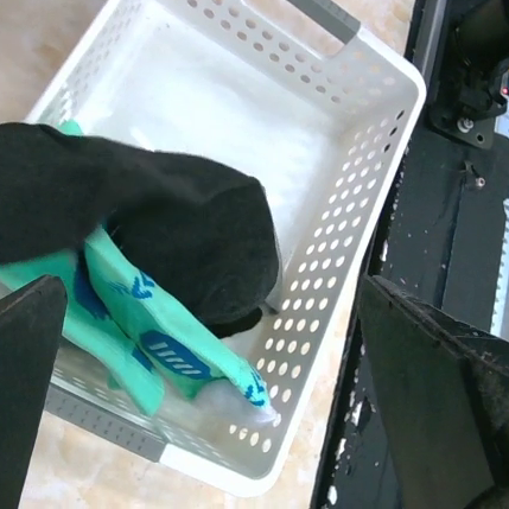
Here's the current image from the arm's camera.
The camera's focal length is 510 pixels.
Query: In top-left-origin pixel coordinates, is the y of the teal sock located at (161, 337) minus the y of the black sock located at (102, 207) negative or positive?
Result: positive
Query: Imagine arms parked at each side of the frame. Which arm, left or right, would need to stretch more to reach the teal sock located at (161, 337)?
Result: right
